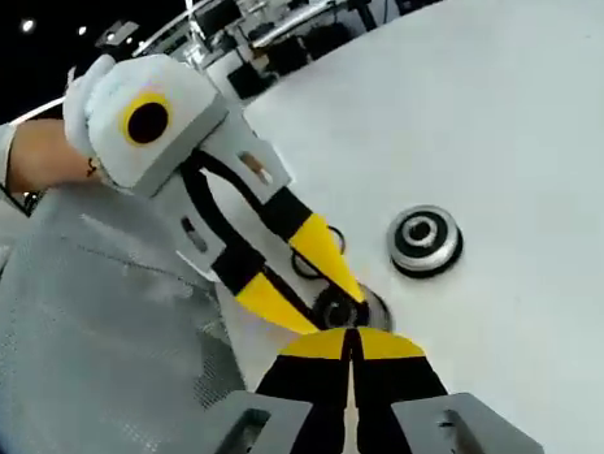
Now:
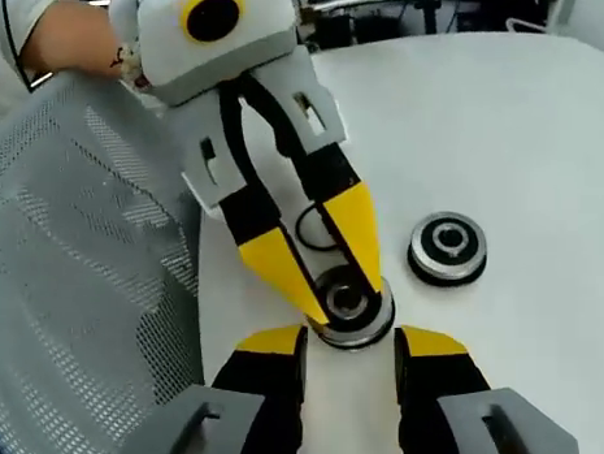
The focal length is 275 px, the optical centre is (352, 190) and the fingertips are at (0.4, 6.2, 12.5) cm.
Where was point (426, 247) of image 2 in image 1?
[401, 247]
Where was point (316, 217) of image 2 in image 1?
[294, 253]
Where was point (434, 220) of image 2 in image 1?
[400, 219]
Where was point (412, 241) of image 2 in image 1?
[389, 243]
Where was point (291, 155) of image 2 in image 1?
[254, 207]
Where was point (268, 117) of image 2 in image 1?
[229, 179]
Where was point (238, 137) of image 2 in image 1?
[209, 205]
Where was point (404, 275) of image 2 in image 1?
[391, 276]
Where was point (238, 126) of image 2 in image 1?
[207, 195]
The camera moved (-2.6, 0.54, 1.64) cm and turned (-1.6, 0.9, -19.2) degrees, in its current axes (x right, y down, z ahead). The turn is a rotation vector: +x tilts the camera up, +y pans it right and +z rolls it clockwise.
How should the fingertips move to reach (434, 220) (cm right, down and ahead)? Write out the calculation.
In image 1: (400, 219)
Lens distortion: small
Corrected for the turn = (400, 219) rotated by (1.6, -0.9, 19.2) degrees = (385, 225)
Shift in x = 385 - 434 = -49 px
Pixels from centre = 385 - 352 = 33 px
Depth = (focal length × move right - pixels from centre × move ahead) / shift = (275 × (-2.6) - 33 × 1.64) / (-49) = (-715 - 54.12) / (-49) = -769.12 / (-49) = 15.7 cm
Right of the camera = (x - centre x) × depth / focal length = (434 - 352) × 15.7 / 275 = 4.7 cm
Down from the camera = (y - centre y) × depth / focal length = (220 - 190) × 15.7 / 275 = 1.7 cm
From the fingertips = (right, down, depth) - fingertips = (4.7, 1.7, 15.7) - (0.4, 6.2, 12.5) = (4.3, -4.5, 3.2) cm
Would the fingertips close on that exact spot? no
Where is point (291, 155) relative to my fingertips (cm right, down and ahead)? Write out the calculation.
In image 1: (254, 207)
Lens distortion: small
Corrected for the turn = (254, 207) rotated by (1.6, -0.9, 19.2) degrees = (250, 165)
Shift in x = 250 - 291 = -41 px
Pixels from centre = 250 - 352 = -102 px
Depth = (focal length × move right - pixels from centre × move ahead) / shift = (275 × (-2.6) - (-102) × 1.64) / (-41) = (-715 - (-167.28)) / (-41) = -547.72 / (-41) = 13.4 cm
Right of the camera ≈ -3.1 cm
Down from the camera ≈ -1.8 cm
From the fingertips = (right, down, depth) - fingertips = (-3.1, -1.8, 13.4) - (0.4, 6.2, 12.5) = (-3.5, -8.0, 0.9) cm
Would the fingertips close on that exact spot? no
